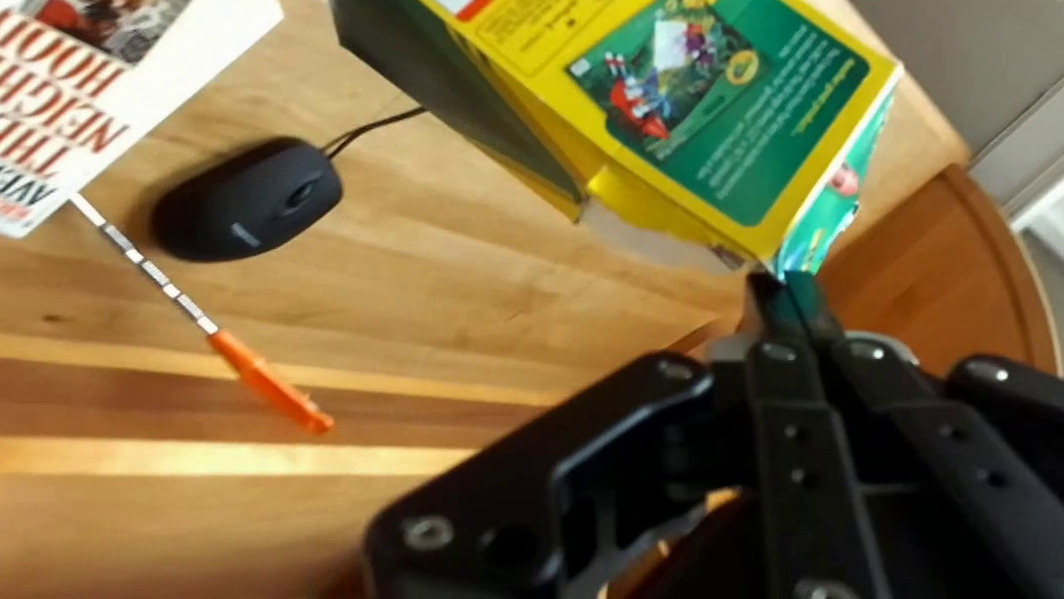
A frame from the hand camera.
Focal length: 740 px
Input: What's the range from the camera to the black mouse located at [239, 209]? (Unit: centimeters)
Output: 41.5
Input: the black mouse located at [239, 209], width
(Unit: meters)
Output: 0.055
